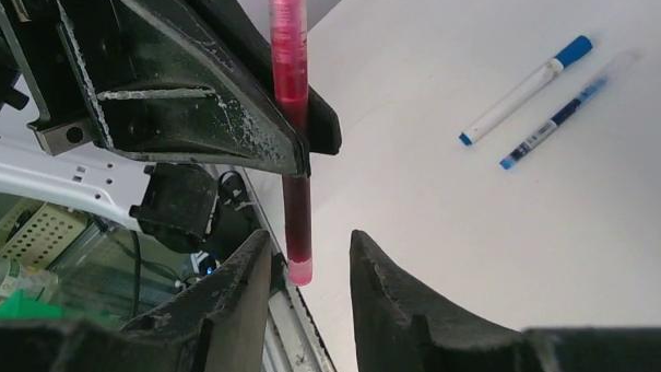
Query: if the hand moves 4 inches straight ahead, does it still fall short of the pen seen at (623, 60)
A) No
B) Yes
Result: B)
Query: What's the lateral misalignment of the pen seen at (623, 60) relative to the jaws?
A) left by 10.9 inches
B) right by 10.9 inches
Result: B)
